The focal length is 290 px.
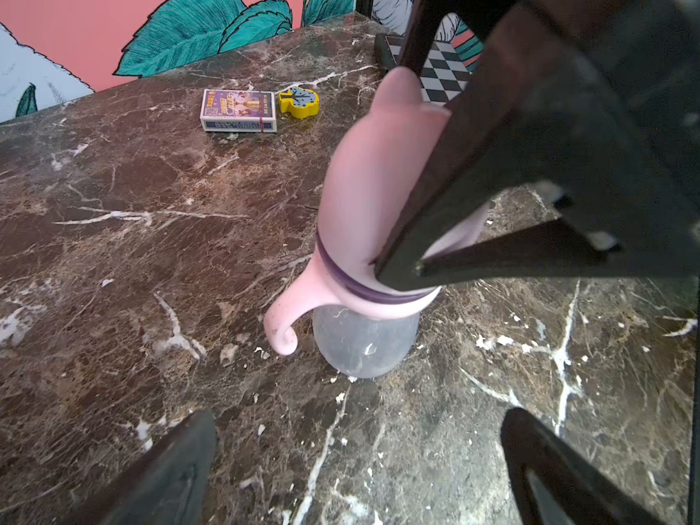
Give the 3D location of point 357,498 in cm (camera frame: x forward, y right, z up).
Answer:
(19.9, 0.5, -14.7)

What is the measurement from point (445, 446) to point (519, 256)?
193mm

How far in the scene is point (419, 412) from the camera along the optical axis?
0.759 ft

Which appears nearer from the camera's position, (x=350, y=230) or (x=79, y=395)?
(x=350, y=230)

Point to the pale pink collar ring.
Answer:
(305, 291)

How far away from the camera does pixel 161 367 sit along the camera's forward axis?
224 millimetres

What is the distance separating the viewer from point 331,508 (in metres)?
0.195

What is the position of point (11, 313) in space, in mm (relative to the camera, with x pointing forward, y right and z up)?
(229, -259, -36)

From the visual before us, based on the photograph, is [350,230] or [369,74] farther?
[369,74]

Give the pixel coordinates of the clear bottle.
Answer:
(364, 341)

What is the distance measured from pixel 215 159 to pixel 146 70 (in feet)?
0.784

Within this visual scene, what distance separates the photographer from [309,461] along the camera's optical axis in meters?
0.206

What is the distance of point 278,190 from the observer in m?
0.331

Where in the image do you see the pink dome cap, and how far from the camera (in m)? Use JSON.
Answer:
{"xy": [373, 182], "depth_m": 0.097}

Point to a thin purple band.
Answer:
(350,279)

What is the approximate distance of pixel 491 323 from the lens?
280 mm

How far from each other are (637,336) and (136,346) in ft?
1.500

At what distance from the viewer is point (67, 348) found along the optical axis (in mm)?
222

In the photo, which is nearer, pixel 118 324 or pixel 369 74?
pixel 118 324

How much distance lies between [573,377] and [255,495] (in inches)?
10.72

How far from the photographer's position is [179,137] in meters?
0.354
